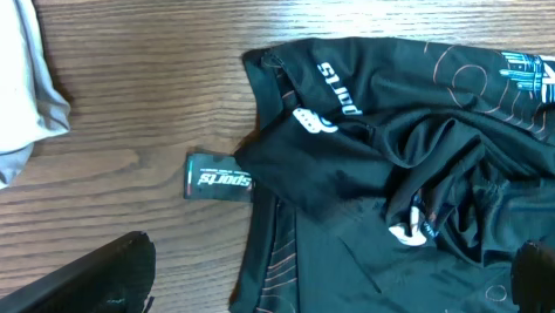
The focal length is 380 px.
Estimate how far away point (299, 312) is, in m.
0.265
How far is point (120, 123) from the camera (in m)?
0.230
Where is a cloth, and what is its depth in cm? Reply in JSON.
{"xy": [13, 106], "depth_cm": 18.9}
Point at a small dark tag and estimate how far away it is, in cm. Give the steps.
Position in the image: (219, 182)
Edges: (186, 175), (250, 179)
Size in the image = sqrt((250 - 186)^2 + (179 - 175)^2) = 64 px
Actual size ≈ 4.0 cm
Depth = focal length * actual size / size in the image = 380 * 4.0 / 64 = 23.8 cm
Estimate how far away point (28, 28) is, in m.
0.203
